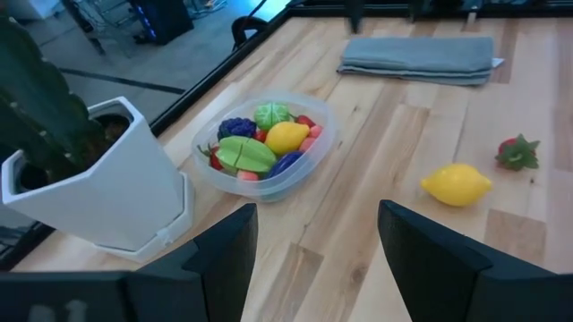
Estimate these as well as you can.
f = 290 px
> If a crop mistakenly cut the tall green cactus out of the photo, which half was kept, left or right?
Right.
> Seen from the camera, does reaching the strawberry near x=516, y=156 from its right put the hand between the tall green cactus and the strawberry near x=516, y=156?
No.
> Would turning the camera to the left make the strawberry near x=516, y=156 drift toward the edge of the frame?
Yes.
